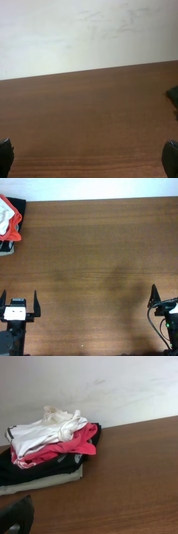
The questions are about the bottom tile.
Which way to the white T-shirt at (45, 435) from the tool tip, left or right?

Going by the photo, left.

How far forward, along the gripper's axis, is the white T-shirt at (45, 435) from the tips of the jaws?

Looks like 28.1 cm.

